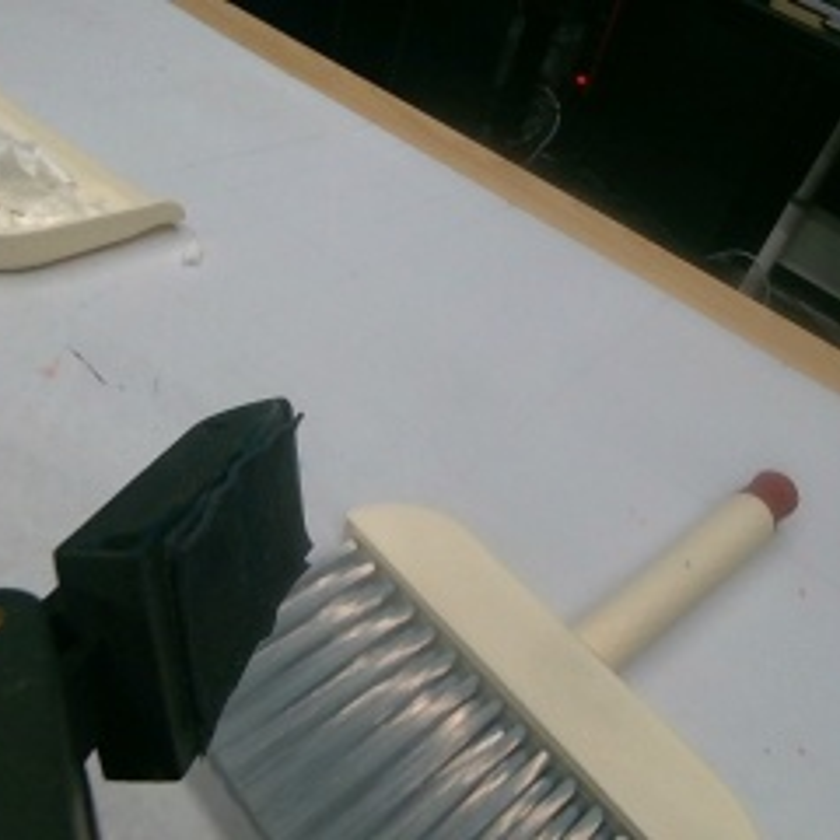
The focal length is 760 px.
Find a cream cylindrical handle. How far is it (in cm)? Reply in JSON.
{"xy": [621, 624], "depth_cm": 24.5}
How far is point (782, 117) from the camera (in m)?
1.610
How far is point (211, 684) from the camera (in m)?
0.073
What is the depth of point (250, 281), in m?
0.351
